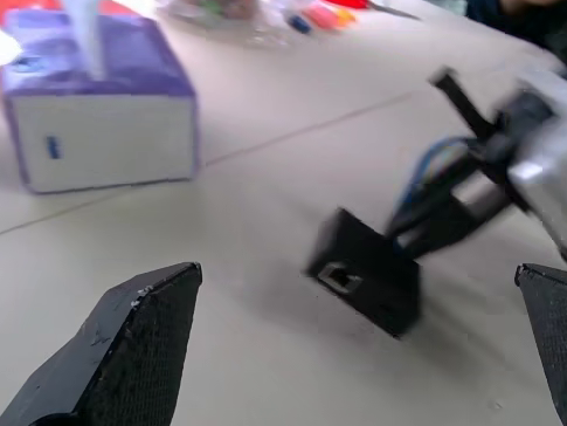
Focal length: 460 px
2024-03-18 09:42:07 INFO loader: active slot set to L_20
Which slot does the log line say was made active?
The active slot was set to L_20.
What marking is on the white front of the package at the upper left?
A small blue mark
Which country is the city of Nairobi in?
Nairobi is in Kenya.
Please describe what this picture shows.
A robot arm reaches in from the right with a black block-shaped object at its end, over a pale table that also has a pack of tissues and some blurry colourful items on it.
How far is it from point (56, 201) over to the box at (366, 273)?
Best guess: 18.6 cm.
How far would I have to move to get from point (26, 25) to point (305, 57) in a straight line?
27.9 cm
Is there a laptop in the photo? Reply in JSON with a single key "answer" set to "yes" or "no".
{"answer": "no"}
